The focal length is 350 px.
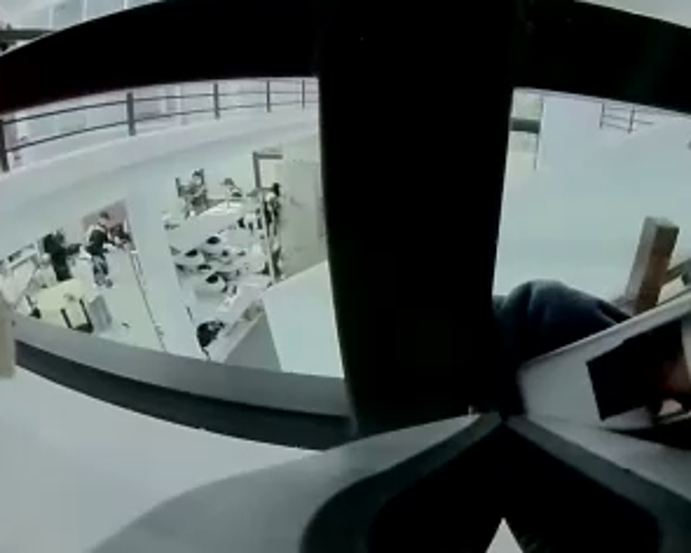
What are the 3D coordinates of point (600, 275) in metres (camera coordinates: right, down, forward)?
(1.272, 0.018, 1.486)

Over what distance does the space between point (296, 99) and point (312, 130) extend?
1.992ft

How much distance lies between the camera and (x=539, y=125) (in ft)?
20.97

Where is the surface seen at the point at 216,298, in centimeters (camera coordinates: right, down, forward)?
(-165.6, 29.2, 484.5)

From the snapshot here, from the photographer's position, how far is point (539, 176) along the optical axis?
1.40 m

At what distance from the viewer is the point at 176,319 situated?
3.97 m

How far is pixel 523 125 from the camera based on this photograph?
6575 millimetres

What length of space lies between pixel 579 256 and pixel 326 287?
1.36 m

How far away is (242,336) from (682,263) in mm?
5011

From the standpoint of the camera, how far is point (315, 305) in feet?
6.90

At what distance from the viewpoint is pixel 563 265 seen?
1539mm

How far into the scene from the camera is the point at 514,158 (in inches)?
274.62

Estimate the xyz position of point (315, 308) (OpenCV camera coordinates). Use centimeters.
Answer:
(-17.4, 17.8, 211.1)

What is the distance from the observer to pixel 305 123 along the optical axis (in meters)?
5.94

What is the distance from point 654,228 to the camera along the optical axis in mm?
1210
